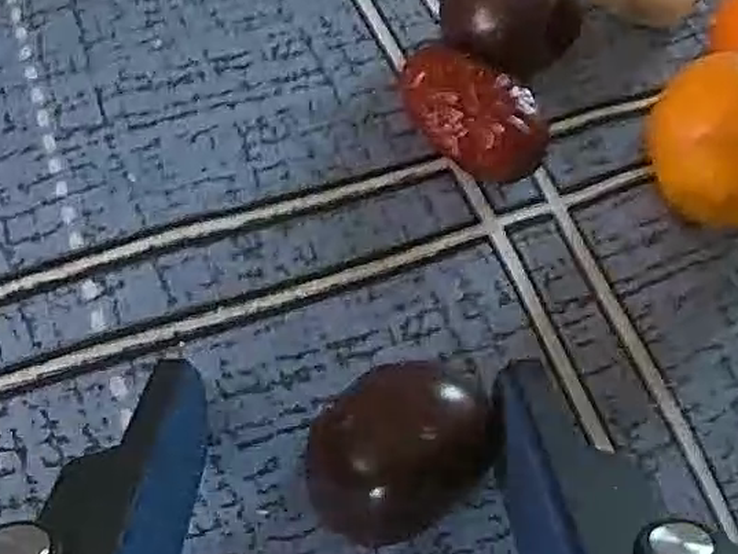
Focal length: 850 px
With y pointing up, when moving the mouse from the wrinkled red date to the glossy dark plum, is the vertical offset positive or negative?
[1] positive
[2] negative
[2] negative

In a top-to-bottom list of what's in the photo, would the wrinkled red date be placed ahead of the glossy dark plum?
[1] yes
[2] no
[1] yes

